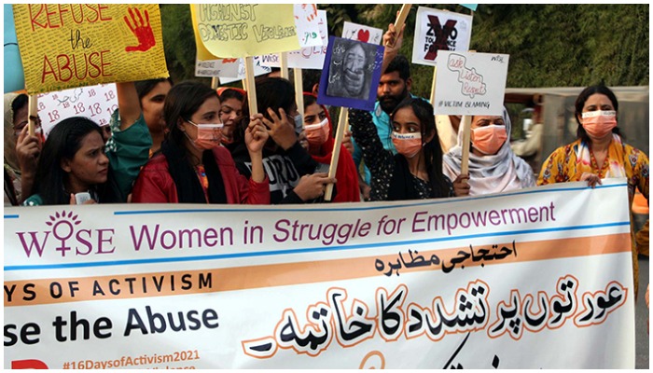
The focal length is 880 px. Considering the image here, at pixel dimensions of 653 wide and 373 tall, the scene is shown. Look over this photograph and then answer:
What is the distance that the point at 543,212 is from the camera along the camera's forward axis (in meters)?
3.69

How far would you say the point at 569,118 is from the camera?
876 cm

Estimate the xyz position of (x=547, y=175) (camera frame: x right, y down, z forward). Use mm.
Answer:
(1195, -58, 4773)

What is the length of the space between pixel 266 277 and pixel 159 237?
1.37 feet

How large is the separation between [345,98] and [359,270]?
0.87 meters

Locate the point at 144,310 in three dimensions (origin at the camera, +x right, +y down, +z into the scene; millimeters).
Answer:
(-648, 442, 3129)

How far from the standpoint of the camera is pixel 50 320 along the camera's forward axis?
3.03m

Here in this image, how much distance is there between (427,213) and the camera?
11.6ft

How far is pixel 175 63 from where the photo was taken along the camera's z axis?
1781cm

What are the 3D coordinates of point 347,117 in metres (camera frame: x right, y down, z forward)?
(0.10, -0.33, 4.20)

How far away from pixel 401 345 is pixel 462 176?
118 centimetres

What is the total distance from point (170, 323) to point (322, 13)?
3.10 meters

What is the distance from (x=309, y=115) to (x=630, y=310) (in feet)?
6.16

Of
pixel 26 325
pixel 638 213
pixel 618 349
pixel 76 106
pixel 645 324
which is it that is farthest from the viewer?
pixel 638 213

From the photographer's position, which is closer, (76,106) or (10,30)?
(10,30)

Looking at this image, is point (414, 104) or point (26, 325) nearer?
point (26, 325)

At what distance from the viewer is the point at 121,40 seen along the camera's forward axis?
11.6 ft

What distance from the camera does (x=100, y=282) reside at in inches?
122

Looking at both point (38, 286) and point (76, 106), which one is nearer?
point (38, 286)

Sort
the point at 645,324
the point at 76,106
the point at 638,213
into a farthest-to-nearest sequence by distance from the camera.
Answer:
the point at 638,213, the point at 645,324, the point at 76,106

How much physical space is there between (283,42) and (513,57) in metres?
11.3

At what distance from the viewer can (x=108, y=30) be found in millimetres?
3520

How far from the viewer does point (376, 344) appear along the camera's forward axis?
11.1 feet
